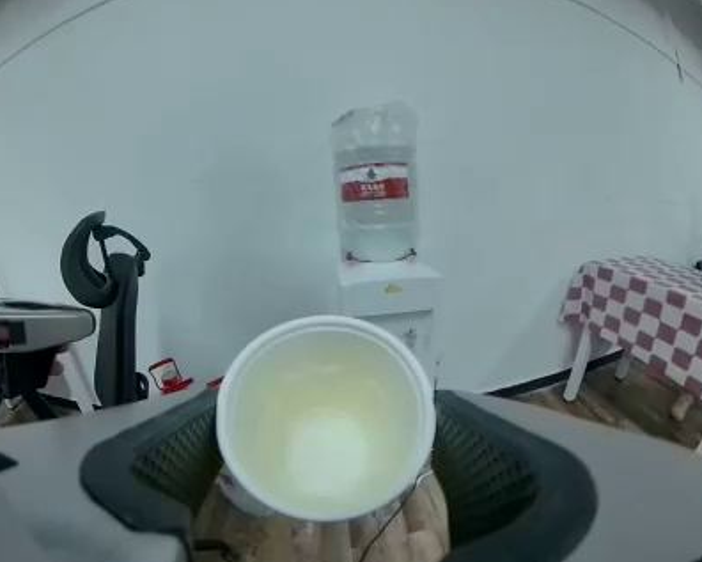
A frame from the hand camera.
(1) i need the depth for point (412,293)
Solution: The scene depth at point (412,293) is 73.9 centimeters.
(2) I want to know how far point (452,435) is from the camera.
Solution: The z-distance from the camera to point (452,435) is 7.7 centimeters.
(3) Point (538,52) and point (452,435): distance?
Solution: Point (538,52) and point (452,435) are 143.3 centimeters apart.
